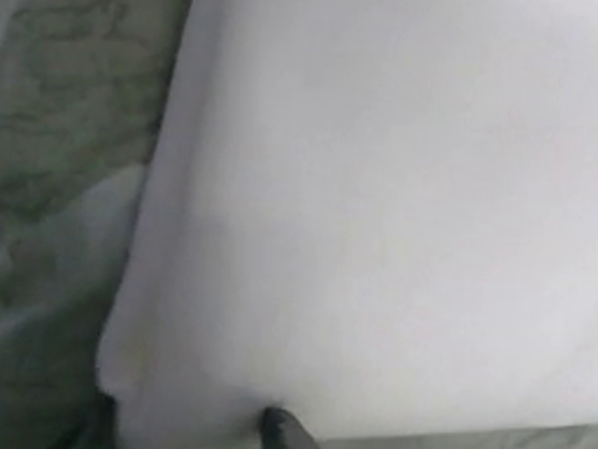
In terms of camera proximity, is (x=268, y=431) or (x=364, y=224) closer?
(x=268, y=431)

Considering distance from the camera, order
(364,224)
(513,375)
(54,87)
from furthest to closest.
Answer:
(513,375), (364,224), (54,87)

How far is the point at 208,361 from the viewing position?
14.5cm

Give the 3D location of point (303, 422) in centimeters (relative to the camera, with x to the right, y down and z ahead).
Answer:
(0.1, 3.5, 15.9)

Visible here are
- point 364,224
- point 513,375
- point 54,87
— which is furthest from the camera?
point 513,375

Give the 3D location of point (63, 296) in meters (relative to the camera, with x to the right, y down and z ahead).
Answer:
(-0.036, 0.011, 0.136)

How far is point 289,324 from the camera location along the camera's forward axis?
0.149 meters

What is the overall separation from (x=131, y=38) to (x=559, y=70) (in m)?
0.073

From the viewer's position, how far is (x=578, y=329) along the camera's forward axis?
17.7cm

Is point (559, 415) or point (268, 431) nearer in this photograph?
point (268, 431)

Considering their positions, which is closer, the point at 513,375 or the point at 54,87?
the point at 54,87

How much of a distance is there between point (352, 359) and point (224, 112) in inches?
1.95

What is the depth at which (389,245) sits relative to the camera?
15.4 centimetres

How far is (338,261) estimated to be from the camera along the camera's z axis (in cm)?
15.0

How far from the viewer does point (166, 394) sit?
144 millimetres

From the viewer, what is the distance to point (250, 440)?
0.520 feet

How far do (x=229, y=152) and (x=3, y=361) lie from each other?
4.6cm

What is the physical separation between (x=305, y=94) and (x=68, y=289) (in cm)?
4.6

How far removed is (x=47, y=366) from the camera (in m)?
0.138

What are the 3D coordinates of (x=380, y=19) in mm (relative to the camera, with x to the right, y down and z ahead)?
(12, -30, 141)

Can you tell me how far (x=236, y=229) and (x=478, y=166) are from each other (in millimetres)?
44

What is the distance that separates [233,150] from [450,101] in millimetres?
38

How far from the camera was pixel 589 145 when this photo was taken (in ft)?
0.548
